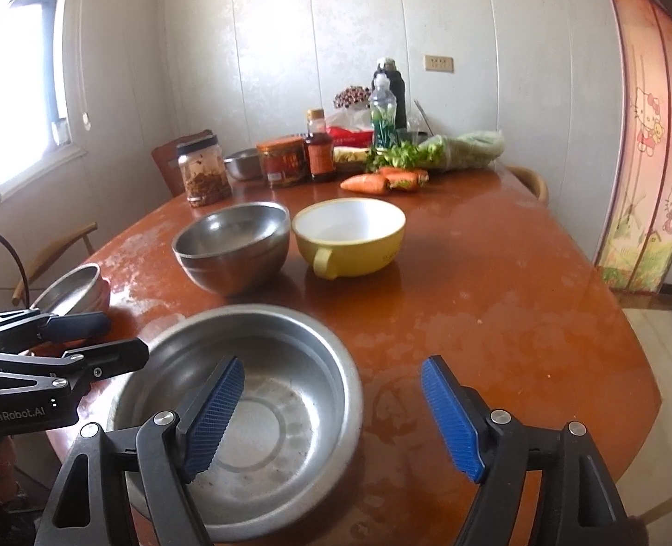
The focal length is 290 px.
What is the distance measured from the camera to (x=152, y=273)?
0.33m

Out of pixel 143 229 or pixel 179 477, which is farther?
pixel 143 229

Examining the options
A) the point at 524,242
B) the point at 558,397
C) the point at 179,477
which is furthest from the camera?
the point at 524,242

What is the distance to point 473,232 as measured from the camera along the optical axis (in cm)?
33.7

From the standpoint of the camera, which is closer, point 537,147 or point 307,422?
point 307,422

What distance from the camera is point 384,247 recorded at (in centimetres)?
24.8

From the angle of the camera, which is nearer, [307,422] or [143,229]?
[307,422]

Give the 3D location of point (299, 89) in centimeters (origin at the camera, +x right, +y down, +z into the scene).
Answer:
(-16.8, -84.6, 111.1)

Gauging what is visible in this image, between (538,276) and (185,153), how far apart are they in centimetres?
61.5

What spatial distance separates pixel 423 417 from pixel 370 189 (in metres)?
0.39

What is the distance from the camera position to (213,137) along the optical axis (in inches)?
19.54

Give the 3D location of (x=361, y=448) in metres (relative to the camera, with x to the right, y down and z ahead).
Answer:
(0.014, 0.098, 0.137)

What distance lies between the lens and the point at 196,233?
27.6 centimetres

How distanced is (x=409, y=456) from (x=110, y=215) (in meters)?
1.43

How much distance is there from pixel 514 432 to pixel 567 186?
1.54 metres

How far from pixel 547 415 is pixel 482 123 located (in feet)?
4.15

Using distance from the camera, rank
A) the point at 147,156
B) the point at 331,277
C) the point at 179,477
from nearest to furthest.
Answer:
1. the point at 179,477
2. the point at 331,277
3. the point at 147,156

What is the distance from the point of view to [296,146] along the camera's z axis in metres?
0.53

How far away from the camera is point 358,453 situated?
135 millimetres

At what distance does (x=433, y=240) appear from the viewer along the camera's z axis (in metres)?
0.33

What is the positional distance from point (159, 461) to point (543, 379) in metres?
0.22

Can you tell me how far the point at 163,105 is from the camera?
46.15 inches

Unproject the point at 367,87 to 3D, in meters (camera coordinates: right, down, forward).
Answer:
(0.135, -0.809, 1.050)
